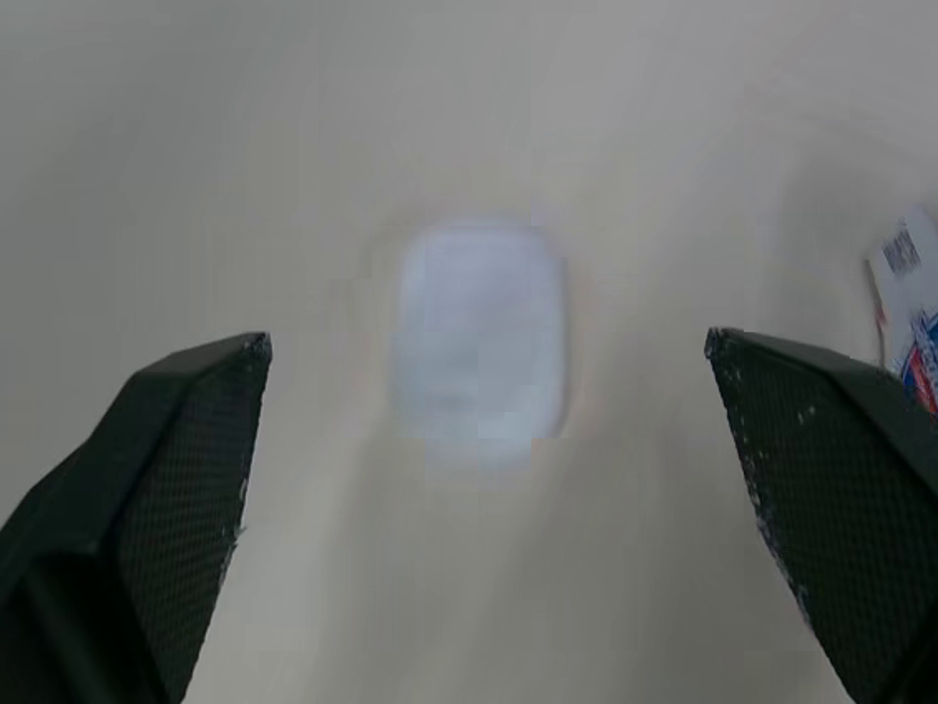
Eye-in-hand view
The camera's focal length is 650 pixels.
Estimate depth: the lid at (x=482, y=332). about 13.0 cm
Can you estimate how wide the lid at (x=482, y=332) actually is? about 3.4 cm
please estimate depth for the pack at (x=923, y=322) about 12.5 cm
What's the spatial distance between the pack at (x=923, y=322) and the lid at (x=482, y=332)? about 8.6 cm
